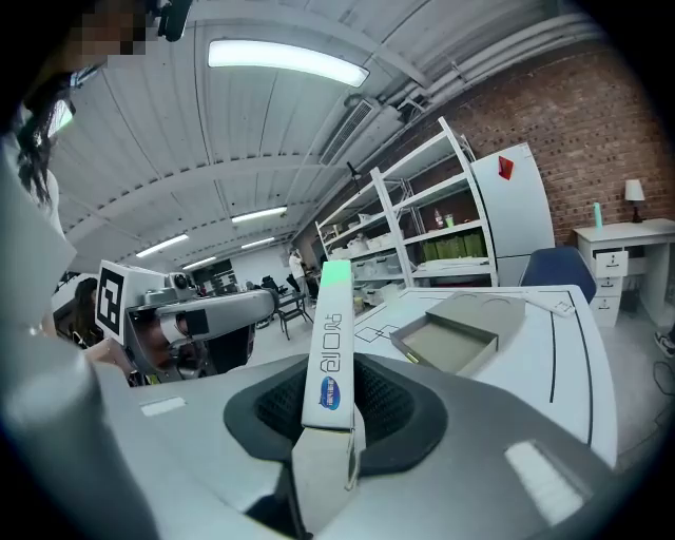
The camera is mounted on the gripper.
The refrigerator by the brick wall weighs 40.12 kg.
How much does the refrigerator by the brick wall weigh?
The refrigerator weighs 40.12 kg.

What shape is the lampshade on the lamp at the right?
A tapered cylinder

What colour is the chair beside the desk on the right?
Dark blue

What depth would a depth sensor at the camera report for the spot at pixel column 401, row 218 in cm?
About 245 cm.

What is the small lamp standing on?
The lamp is standing on the desk by the brick wall.

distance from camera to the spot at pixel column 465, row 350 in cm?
I'd estimate 30 cm.

